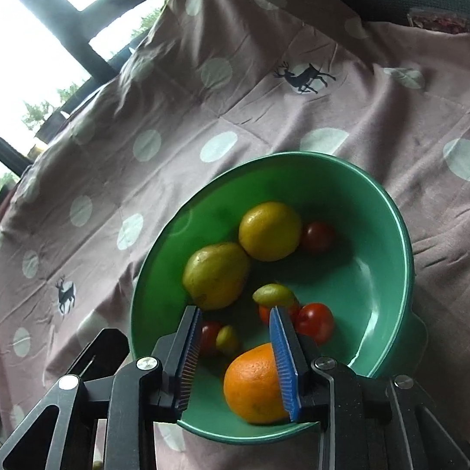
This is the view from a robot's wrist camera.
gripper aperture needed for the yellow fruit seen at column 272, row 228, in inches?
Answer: Roughly 2.0 inches.
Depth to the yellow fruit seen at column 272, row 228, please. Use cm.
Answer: Roughly 21.1 centimeters.
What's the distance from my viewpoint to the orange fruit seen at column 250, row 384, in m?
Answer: Roughly 0.135 meters.
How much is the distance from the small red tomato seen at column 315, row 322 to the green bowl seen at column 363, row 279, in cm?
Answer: Roughly 4.9 centimeters.
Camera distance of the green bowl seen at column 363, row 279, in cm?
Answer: Roughly 18.1 centimeters.
